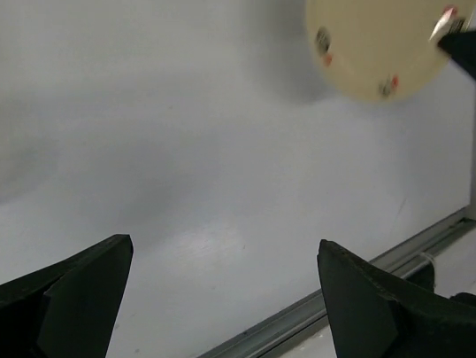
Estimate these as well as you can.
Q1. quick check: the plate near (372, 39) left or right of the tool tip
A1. right

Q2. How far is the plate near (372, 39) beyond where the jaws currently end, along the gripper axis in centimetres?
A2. 20.6 centimetres

